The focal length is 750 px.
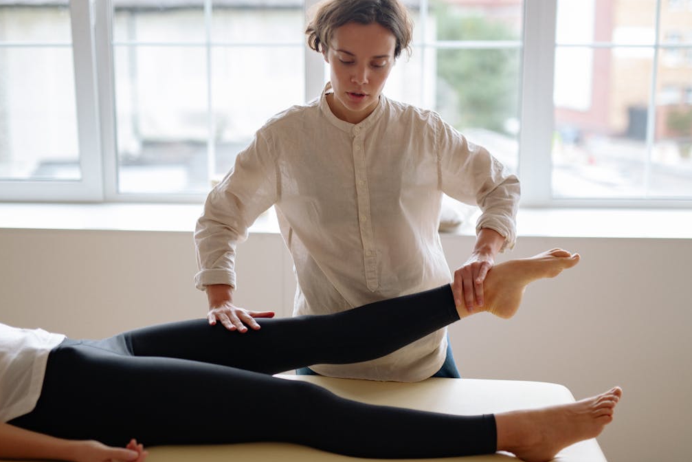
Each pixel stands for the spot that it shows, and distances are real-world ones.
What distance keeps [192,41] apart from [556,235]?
1585 mm

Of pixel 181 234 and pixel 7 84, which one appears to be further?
pixel 7 84

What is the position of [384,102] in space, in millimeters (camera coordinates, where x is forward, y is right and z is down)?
(1784, 91, -304)

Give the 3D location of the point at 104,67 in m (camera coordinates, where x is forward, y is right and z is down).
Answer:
(2.93, -0.94, -0.64)

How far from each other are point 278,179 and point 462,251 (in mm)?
902

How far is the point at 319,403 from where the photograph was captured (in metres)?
1.59

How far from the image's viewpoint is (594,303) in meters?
2.47

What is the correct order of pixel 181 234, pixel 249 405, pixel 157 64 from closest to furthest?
pixel 249 405
pixel 181 234
pixel 157 64

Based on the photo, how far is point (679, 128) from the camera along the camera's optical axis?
2.87 m

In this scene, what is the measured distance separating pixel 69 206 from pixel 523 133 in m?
1.79

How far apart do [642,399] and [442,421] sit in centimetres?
123

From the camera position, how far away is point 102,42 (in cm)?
291

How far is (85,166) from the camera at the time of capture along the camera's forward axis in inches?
118

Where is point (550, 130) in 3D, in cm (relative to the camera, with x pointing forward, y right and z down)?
(282, 77, -38)

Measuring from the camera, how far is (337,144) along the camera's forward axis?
1741 mm

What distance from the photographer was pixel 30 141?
3085 mm

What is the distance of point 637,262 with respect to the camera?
244cm

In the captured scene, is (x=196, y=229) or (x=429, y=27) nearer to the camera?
(x=196, y=229)

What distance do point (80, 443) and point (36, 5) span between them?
205 cm

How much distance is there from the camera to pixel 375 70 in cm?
166

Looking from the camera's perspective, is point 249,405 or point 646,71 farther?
point 646,71

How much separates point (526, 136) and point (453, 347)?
2.84 ft

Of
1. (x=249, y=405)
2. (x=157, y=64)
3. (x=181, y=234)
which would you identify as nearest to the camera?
(x=249, y=405)
